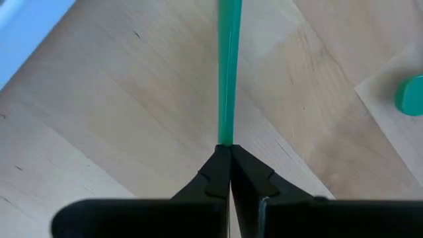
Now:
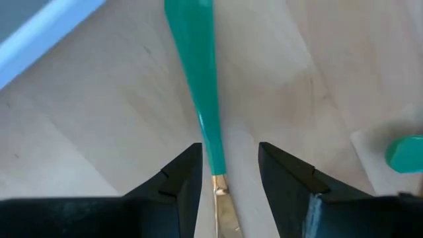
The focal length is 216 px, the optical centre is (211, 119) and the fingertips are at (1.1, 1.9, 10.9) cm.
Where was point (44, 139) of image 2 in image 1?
[46, 147]
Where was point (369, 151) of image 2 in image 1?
[377, 101]
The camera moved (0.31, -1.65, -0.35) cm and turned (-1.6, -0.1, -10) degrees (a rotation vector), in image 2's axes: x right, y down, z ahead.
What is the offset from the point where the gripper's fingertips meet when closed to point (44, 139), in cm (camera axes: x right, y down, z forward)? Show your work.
Same point in image 1: (46, 147)
Lens distortion: small
With the camera's turn undone = (46, 147) rotated by (1.6, 0.1, 10) degrees = (45, 112)
Disparity in y = 112 - 139 = -27 px
Pixels from centre = 112 - 119 = -7 px
Depth = (focal length · move down - pixels from centre · move ahead) / disparity = (216 · (-1.65) - (-7) · (-0.35)) / (-27) = (-356.4 - 2.45) / (-27) = -358.85 / (-27) = 13.3 cm
Right of the camera = (x - centre x) · depth / focal length = (44 - 211) · 13.3 / 216 = -10.3 cm
Down from the camera = (y - centre y) · depth / focal length = (139 - 119) · 13.3 / 216 = 1.2 cm
Offset = (right, down, depth) - fingertips = (-10.3, 1.2, 13.3) - (1.1, 1.9, 10.9) = (-11.4, -0.7, 2.4) cm
Between the fingers? no
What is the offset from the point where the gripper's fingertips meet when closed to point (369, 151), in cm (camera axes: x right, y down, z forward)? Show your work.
Same point in image 1: (377, 101)
Lens distortion: small
With the camera's turn undone = (377, 101) rotated by (1.6, 0.1, 10) degrees = (379, 124)
Disparity in y = 124 - 151 = -27 px
Pixels from centre = 124 - 119 = 5 px
Depth = (focal length · move down - pixels from centre · move ahead) / disparity = (216 · (-1.65) - 5 · (-0.35)) / (-27) = (-356.4 - (-1.75)) / (-27) = -354.65 / (-27) = 13.1 cm
Right of the camera = (x - centre x) · depth / focal length = (369 - 211) · 13.1 / 216 = 9.6 cm
Down from the camera = (y - centre y) · depth / focal length = (151 - 119) · 13.1 / 216 = 1.9 cm
Offset = (right, down, depth) - fingertips = (9.6, 1.9, 13.1) - (1.1, 1.9, 10.9) = (8.5, 0.0, 2.2) cm
Between the fingers? no
